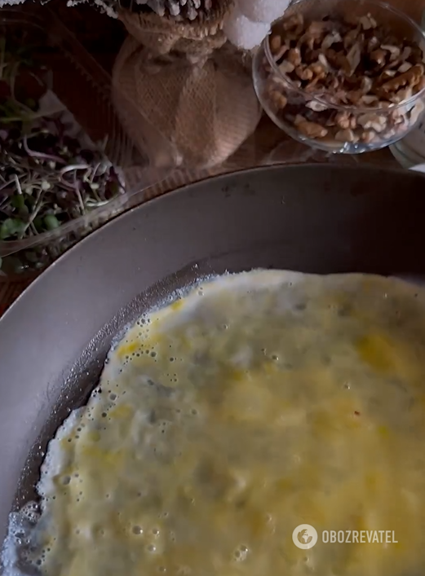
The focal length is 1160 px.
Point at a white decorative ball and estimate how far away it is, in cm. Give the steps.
Position in the image: (244, 30)
Edge pixels: (224, 22), (263, 38)
Size in the image = √((263 − 224)² + (38 − 22)²) = 42 px
True size ≈ 2.4 cm
Depth = focal length × true size ÷ size in the image = 1160 × 2.4 ÷ 42 = 66.3 cm
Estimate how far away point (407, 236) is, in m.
0.656
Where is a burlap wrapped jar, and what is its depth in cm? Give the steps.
Position in the image: (183, 90)
Edge pixels: (129, 11), (222, 161)
Size in the image = √((222 − 129)² + (161 − 11)²) = 176 px
True size ≈ 10.4 cm
Depth = focal length × true size ÷ size in the image = 1160 × 10.4 ÷ 176 = 68.5 cm
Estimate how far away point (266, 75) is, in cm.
66.1
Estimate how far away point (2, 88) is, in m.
0.690
